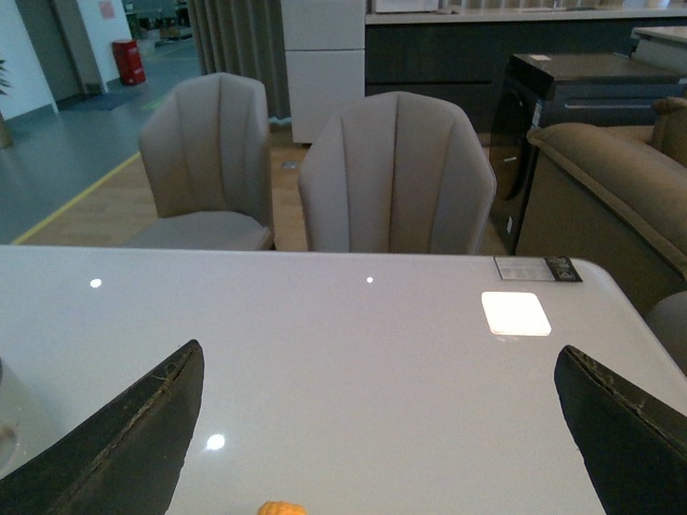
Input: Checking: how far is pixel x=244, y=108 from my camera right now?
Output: 1230 millimeters
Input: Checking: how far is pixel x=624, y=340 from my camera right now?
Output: 618 millimeters
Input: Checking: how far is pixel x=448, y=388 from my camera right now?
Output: 544 millimeters
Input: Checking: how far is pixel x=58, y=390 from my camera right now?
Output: 541 millimeters
